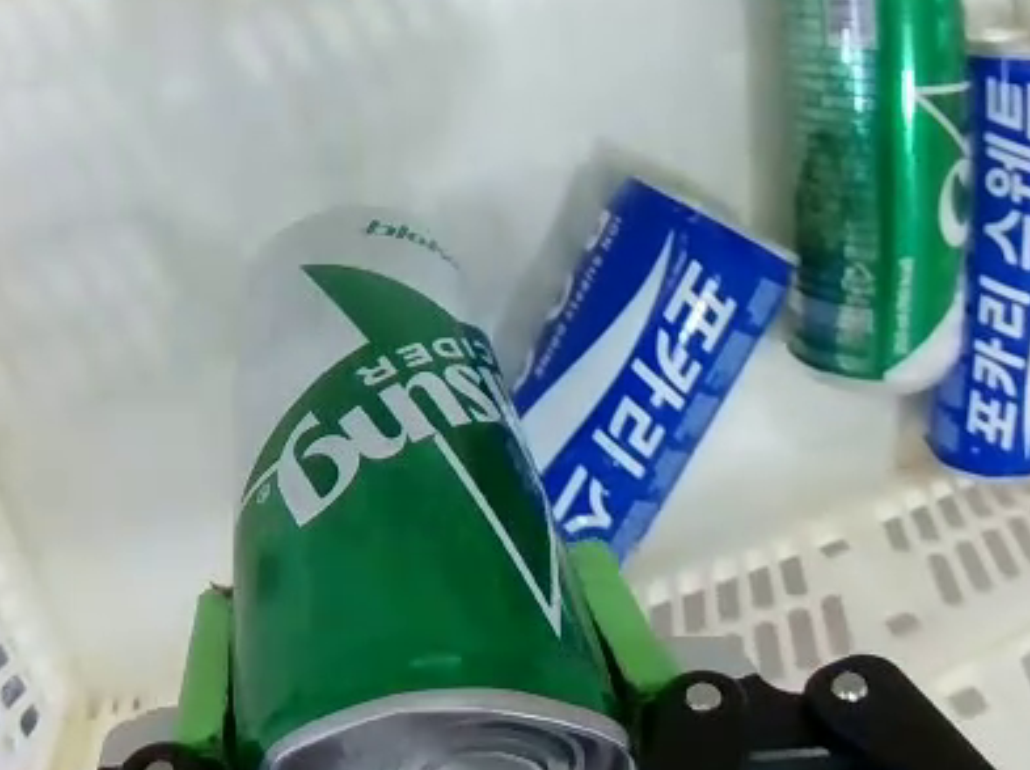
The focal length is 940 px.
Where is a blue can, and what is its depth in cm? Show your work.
Location: (661, 315)
Opposite edges: (546, 327), (713, 414)
Apparent size = √((713 − 546)² + (414 − 327)²) = 188 px
Real size ≈ 4.8 cm
Distance = focal length × real size / apparent size = 940 × 4.8 / 188 = 24.0 cm
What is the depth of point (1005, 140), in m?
0.217
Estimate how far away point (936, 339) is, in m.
0.226
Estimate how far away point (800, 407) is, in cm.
28.2
